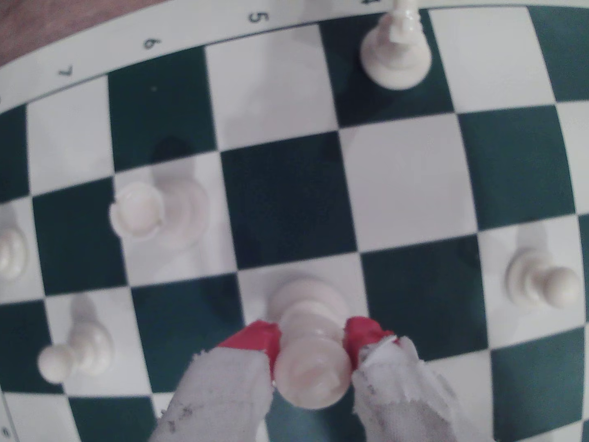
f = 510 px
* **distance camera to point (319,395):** 9.9 centimeters
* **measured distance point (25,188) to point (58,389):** 7.6 centimeters
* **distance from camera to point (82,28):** 16.2 centimeters
